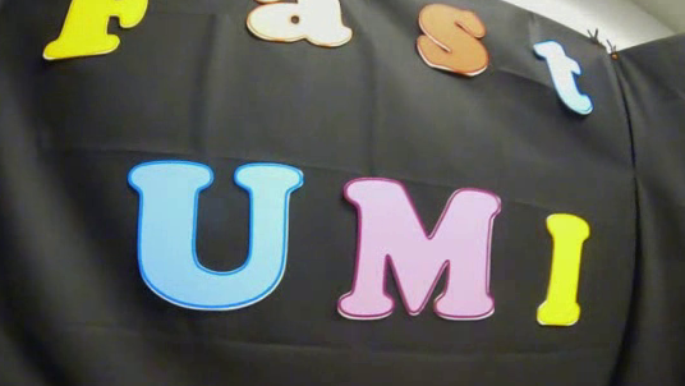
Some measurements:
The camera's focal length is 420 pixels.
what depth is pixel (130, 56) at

About 74.9 cm.

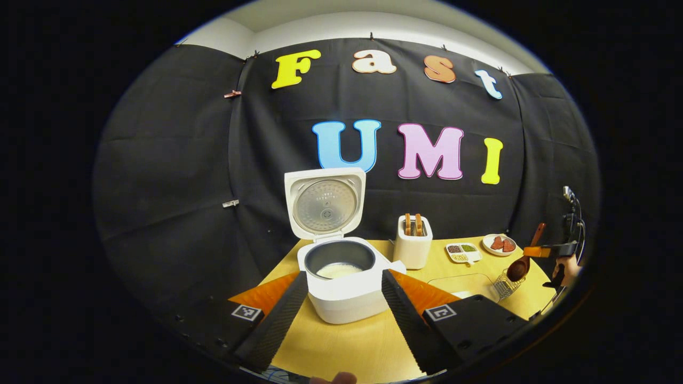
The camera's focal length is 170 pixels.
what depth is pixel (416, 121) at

About 69.6 cm.

